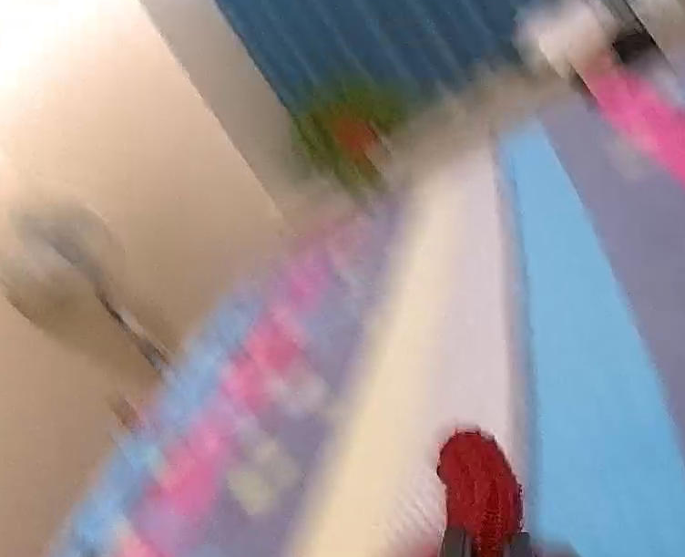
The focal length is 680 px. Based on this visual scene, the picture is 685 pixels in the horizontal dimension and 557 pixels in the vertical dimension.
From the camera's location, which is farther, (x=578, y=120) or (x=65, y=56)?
(x=65, y=56)

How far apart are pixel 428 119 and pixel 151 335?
3.893ft

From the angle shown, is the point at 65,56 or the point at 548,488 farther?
the point at 65,56

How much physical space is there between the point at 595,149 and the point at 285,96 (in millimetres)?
1850

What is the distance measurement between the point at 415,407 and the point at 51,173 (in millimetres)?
2077

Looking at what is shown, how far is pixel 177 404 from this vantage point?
1202mm

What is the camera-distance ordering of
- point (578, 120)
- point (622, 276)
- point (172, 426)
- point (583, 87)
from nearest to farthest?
1. point (622, 276)
2. point (172, 426)
3. point (578, 120)
4. point (583, 87)

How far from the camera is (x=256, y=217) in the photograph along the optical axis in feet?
7.34

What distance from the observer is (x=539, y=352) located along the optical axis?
56.6 cm

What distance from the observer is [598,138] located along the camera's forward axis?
110.4 cm

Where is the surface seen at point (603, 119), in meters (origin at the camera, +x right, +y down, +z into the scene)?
(0.474, -0.310, 1.196)

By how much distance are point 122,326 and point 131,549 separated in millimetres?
1536

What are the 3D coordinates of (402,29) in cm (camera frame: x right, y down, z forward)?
(19.3, -96.4, 252.0)

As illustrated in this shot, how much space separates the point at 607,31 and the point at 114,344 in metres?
1.87

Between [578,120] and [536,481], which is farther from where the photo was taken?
[578,120]

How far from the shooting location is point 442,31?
248.6 centimetres

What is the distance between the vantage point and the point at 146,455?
105.5cm

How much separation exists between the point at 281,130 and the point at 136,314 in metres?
0.86

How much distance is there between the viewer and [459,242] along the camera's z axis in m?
1.01

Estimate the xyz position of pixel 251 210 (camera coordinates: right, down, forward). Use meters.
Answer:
(-0.300, -0.226, 2.229)

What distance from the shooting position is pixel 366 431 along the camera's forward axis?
633 mm

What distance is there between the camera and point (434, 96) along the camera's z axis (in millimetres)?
2569

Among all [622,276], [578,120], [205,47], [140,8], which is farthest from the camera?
[205,47]
